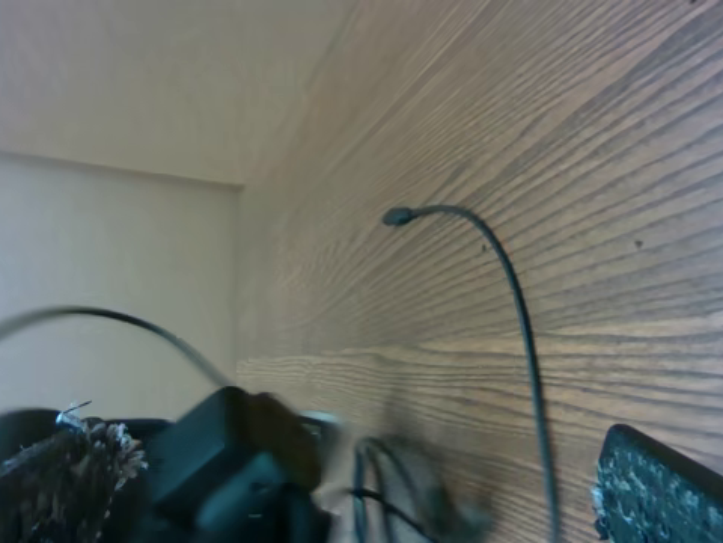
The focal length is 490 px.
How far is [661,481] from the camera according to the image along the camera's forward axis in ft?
0.249

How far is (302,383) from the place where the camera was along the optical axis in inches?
24.80

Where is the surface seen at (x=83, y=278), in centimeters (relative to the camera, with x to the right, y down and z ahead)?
(-53.4, 1.3, 94.0)

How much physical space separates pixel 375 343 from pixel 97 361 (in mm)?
726

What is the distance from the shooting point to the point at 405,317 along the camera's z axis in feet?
1.294

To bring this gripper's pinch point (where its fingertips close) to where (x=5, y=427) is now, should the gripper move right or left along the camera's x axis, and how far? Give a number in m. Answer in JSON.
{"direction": "left", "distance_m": 0.160}

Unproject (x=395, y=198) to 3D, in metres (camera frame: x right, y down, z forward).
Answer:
(0.029, -0.063, 0.421)

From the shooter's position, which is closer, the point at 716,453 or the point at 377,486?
the point at 716,453

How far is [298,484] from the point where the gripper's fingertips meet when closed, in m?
0.148

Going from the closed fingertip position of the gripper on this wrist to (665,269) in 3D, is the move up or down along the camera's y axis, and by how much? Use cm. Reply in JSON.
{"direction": "up", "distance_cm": 3.5}

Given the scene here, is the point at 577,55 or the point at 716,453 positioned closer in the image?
the point at 716,453

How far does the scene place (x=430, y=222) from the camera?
0.371 m

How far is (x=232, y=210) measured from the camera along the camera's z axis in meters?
1.090

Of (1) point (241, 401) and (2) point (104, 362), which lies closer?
(1) point (241, 401)

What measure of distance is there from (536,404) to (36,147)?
0.983m

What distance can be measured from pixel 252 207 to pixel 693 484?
947mm

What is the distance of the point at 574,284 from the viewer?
0.245 m

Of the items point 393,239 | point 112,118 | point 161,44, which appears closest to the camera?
point 393,239

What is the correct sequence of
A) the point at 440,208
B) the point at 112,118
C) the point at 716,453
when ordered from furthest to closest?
the point at 112,118
the point at 440,208
the point at 716,453

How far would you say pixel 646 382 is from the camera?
0.206 m

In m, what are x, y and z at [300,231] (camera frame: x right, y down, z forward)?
(-0.082, -0.054, 0.664)

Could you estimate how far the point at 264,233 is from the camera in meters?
0.859

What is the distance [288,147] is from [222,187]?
15.70 inches

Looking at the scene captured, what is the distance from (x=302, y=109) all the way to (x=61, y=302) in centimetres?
60.3

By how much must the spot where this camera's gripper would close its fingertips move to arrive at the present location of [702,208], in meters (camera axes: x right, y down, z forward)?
(0.133, -0.059, 0.094)

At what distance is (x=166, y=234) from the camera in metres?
1.021

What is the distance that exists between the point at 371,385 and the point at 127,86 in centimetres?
57.1
